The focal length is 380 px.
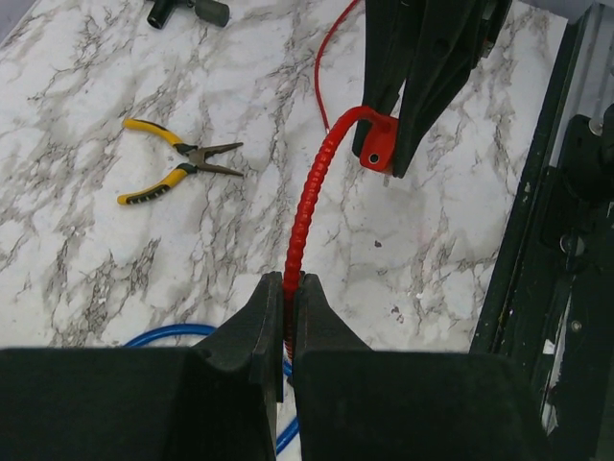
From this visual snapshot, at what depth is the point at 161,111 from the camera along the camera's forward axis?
0.486 meters

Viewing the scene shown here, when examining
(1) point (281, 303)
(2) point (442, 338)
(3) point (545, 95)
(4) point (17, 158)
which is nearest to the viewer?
(1) point (281, 303)

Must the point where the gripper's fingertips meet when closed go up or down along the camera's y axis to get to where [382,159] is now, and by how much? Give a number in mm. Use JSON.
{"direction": "up", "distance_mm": 64}

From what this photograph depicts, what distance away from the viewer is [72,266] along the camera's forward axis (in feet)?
1.394

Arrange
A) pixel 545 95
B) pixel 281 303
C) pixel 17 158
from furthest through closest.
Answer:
pixel 545 95
pixel 17 158
pixel 281 303

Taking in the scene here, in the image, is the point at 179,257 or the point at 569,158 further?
the point at 569,158

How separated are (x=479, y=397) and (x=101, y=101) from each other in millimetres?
570

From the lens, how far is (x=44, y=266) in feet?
1.389

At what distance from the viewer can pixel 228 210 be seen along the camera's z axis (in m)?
0.453

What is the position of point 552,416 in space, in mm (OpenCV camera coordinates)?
(263, 197, 404)

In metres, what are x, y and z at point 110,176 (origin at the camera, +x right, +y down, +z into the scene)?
(-0.244, -0.072, 0.458)

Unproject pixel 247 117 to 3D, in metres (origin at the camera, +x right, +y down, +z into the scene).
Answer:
(-0.082, -0.153, 0.489)

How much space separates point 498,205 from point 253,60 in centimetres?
37.7

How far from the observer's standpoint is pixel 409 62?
214 millimetres

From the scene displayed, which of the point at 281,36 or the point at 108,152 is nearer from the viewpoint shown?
the point at 108,152

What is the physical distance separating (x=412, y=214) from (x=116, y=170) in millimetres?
368

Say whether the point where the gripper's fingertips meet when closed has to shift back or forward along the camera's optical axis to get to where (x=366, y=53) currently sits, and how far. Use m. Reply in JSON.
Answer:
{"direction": "forward", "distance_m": 0.055}

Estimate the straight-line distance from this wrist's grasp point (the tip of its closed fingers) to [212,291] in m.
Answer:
0.298

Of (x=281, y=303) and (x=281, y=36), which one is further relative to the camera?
(x=281, y=36)

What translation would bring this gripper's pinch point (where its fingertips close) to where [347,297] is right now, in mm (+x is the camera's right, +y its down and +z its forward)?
(50, 52, 282)

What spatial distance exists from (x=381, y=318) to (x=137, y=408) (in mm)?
415

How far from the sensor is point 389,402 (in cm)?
3.1

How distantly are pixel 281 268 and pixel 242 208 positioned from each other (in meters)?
0.087

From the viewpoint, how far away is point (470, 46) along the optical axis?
201 millimetres

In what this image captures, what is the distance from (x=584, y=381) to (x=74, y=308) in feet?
1.882

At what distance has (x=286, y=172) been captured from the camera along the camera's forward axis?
0.470 m

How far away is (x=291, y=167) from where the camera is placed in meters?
0.473
